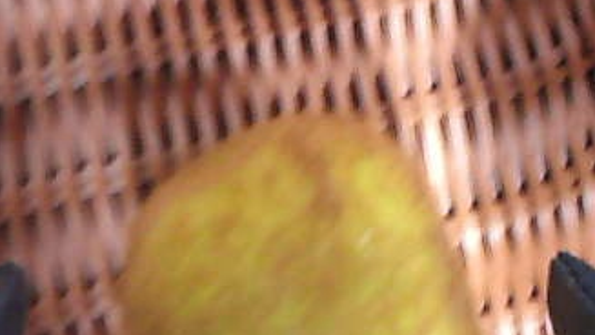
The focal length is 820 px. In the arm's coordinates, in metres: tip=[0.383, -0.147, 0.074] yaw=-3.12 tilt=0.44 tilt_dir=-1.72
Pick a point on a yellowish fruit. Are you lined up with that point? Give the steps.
Yellowish fruit: pixel (313, 328)
Spot straight below the gripper: (297, 281)
Gap right in the image ≈ 0.002 m
Gap up in the image ≈ -0.004 m
Image right, in the arm's axes = (cos(yaw), sin(yaw)) = (cos(-3.12), sin(-3.12)) = (-1.000, -0.022)
Image up, in the arm's axes = (-sin(yaw), cos(yaw)) = (0.022, -1.000)
Move = gap right × image right + gap up × image up = 0.002 × (-1.000, -0.022) + (-0.004) × (0.022, -1.000) = (-0.002, 0.004) m
New position = tip + move = (0.383, -0.147) + (-0.002, 0.004) = (0.381, -0.143) m
Length of the move = √((-0.002)² + 0.004²) = 0.004 m
Lined up (within 0.02 m)? 0.004 < 0.02, so yes
